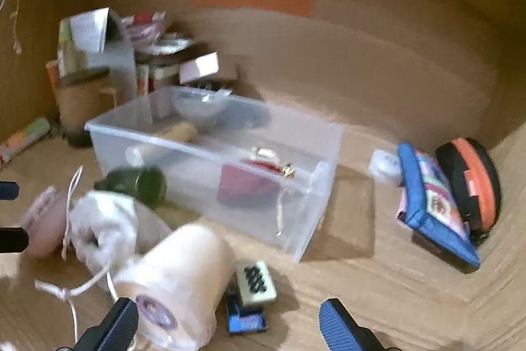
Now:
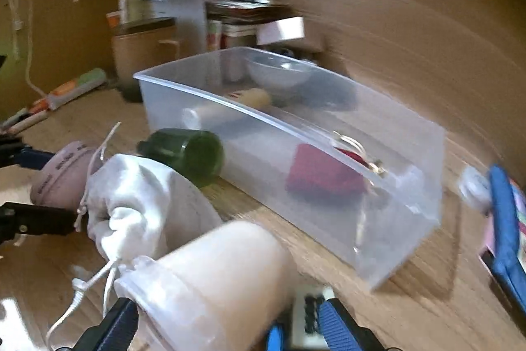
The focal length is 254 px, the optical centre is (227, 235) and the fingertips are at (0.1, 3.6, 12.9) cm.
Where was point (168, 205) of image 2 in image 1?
[136, 224]
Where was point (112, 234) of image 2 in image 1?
[101, 250]
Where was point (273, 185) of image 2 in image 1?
[207, 200]
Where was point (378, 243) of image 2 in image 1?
[296, 225]
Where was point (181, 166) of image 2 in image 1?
[137, 196]
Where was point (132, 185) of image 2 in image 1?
[110, 212]
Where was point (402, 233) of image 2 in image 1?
[314, 213]
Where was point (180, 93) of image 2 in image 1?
[125, 139]
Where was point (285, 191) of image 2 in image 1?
[218, 202]
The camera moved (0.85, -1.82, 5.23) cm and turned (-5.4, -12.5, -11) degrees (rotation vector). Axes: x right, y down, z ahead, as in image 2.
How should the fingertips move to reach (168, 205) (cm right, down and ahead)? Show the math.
In image 1: (136, 224)
Lens distortion: too large to triangulate
Depth by eye ≈ 12.3 cm
Right of the camera = (x - centre x) × depth / focal length = (168 - 227) × 12.3 / 254 = -2.9 cm
Down from the camera = (y - centre y) × depth / focal length = (205 - 235) × 12.3 / 254 = -1.5 cm
Offset = (right, down, depth) - fingertips = (-2.9, -1.5, 12.3) - (0.1, 3.6, 12.9) = (-3.0, -5.1, -0.6) cm
If I closed now, would that point be between the fingertips? no
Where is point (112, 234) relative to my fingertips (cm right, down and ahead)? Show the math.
In image 1: (101, 250)
Lens distortion: too large to triangulate
Depth by eye ≈ 11.7 cm
Right of the camera ≈ -5.7 cm
Down from the camera ≈ -0.1 cm
Offset = (right, down, depth) - fingertips = (-5.7, -0.1, 11.7) - (0.1, 3.6, 12.9) = (-5.8, -3.7, -1.2) cm
If I closed now, would that point be between the fingertips? no
